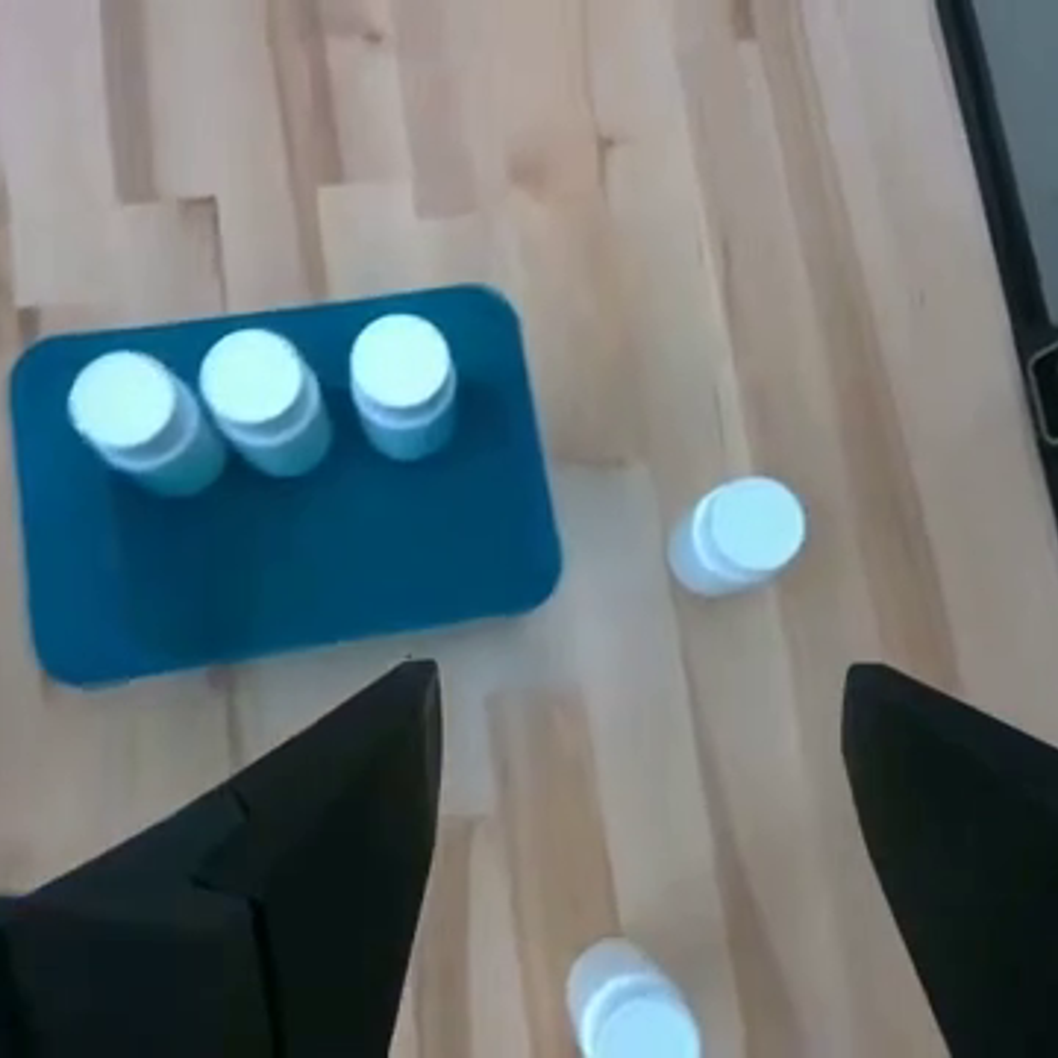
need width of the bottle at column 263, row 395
Something like 38 millimetres.

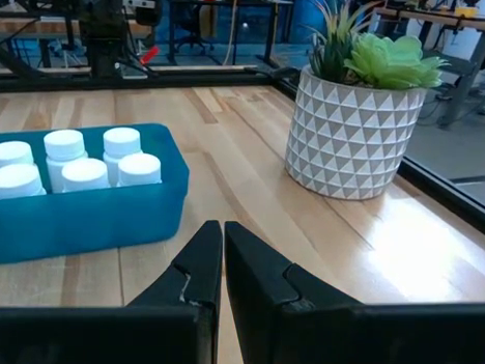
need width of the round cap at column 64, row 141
Something like 34 millimetres.

